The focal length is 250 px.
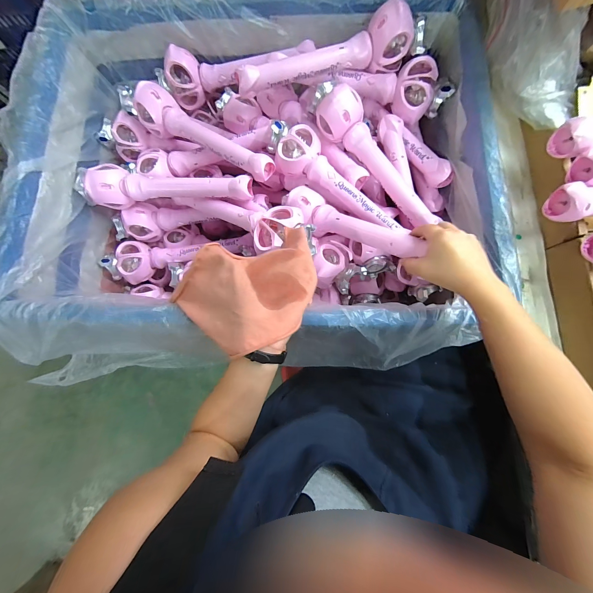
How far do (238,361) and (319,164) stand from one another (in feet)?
1.31

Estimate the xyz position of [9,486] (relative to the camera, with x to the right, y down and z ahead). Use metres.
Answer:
(-1.135, 0.750, 1.005)

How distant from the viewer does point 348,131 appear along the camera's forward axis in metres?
0.49

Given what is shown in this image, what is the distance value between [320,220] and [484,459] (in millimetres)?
535

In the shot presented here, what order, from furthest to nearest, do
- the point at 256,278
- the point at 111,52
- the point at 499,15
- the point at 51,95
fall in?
the point at 111,52 → the point at 51,95 → the point at 499,15 → the point at 256,278

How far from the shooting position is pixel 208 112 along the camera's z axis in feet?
2.08

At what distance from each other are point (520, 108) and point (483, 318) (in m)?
0.37

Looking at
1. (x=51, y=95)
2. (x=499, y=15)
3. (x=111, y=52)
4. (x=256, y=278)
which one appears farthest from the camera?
(x=111, y=52)

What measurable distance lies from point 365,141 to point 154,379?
44.81 inches

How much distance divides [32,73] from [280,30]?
0.47m

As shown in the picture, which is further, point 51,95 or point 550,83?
point 51,95

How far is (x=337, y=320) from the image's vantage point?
0.37 meters

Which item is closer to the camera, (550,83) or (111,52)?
(550,83)

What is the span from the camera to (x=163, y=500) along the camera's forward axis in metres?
0.17

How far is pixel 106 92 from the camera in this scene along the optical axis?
0.60 meters

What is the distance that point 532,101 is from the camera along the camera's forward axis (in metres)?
0.39

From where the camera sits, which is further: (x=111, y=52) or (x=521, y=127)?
(x=111, y=52)

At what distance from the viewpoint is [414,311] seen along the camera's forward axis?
14.62 inches

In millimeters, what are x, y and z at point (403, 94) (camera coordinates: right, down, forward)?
(208, -393, 495)

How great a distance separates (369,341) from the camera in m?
0.39

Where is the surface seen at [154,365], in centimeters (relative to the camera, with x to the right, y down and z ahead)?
(-34.1, 16.6, 60.9)

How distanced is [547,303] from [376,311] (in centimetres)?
27.7

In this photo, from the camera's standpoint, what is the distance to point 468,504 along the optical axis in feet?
1.42
